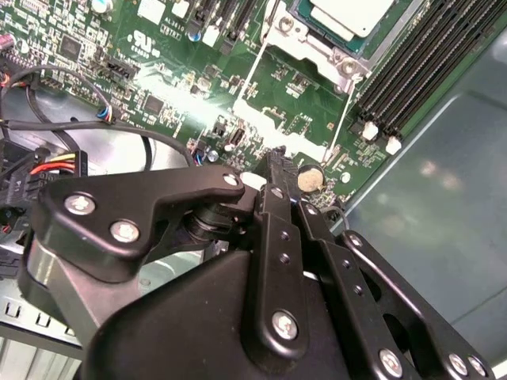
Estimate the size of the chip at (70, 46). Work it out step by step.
Actual size ≈ 1.2 cm
Edges: (65, 57), (74, 40)
Size in pixels = sqrt((74 - 65)^2 + (57 - 40)^2) = 19 px
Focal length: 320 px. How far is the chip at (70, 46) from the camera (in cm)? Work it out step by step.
Distance = focal length * actual size / size in pixels = 320 * 1.2 / 19 = 20.2 cm
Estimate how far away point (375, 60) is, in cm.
19.3
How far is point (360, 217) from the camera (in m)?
0.233
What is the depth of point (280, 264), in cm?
8.3
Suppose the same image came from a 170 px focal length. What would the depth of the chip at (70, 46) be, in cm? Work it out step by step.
Distance = focal length * actual size / size in pixels = 170 * 1.2 / 19 = 10.7 cm
